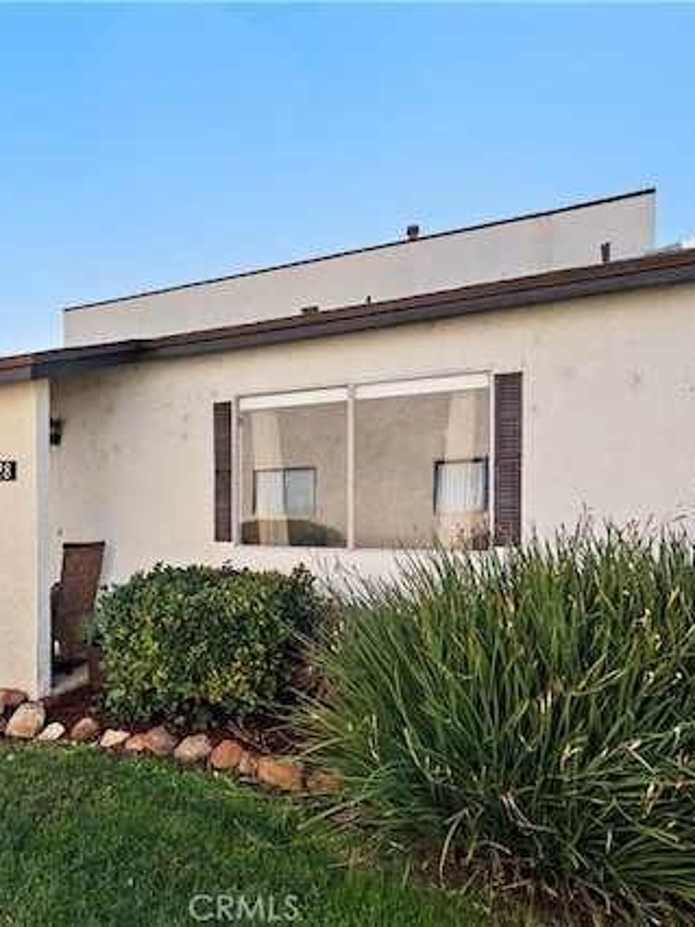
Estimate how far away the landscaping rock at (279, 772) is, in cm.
425.0
